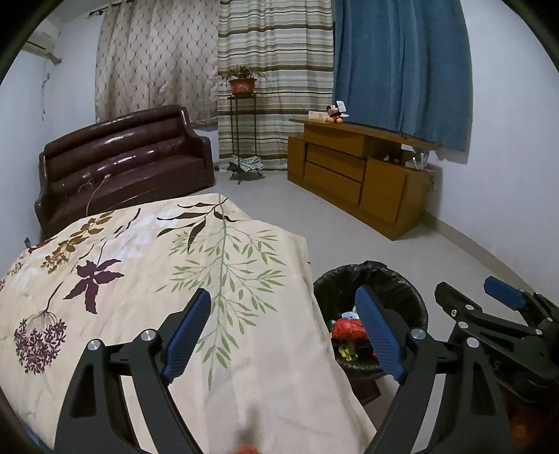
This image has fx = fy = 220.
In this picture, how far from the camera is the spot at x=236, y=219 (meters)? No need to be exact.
About 0.45 meters.
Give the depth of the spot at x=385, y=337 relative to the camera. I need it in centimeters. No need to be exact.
The spot at x=385, y=337 sits about 7 centimeters away.
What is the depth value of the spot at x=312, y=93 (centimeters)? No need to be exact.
I'd say 200 centimeters.
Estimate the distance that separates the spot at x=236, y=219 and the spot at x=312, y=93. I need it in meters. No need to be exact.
I get 2.22 meters.
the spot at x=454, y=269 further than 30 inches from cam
yes
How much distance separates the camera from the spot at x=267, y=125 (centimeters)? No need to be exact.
I'd say 223 centimeters.
